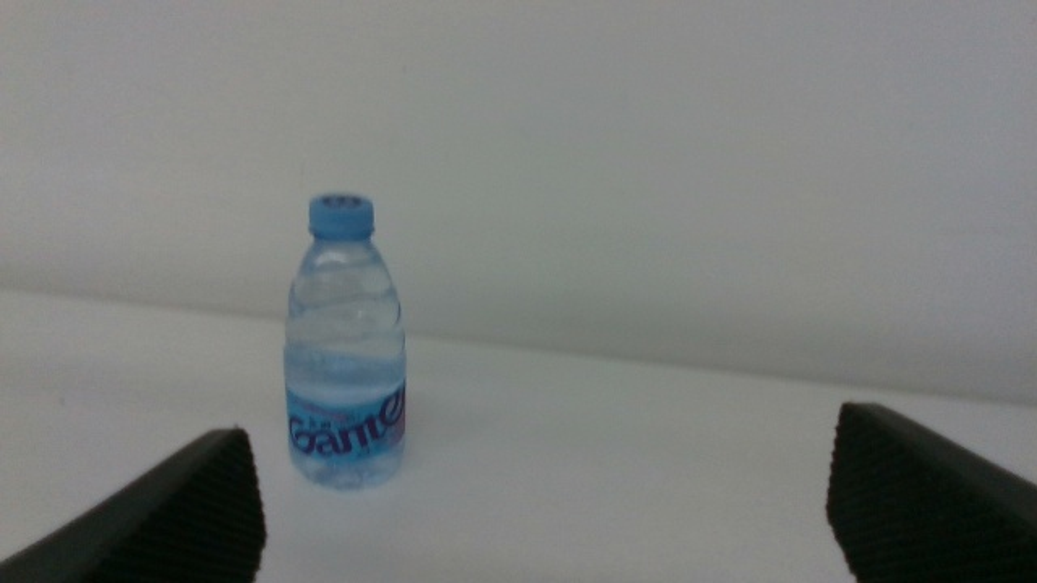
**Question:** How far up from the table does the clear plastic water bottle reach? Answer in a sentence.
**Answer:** The clear plastic water bottle stands 16.5 cm high.

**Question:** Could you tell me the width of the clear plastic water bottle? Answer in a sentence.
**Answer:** A grasp on the clear plastic water bottle requires a jaw opening of about 6.2 cm.

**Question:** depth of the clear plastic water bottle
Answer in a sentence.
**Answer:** Seen from the camera, the clear plastic water bottle lies at a depth of 37.8 cm.

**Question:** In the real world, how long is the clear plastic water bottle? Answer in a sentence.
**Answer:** At its longest, the clear plastic water bottle measures roughly 16.1 cm.

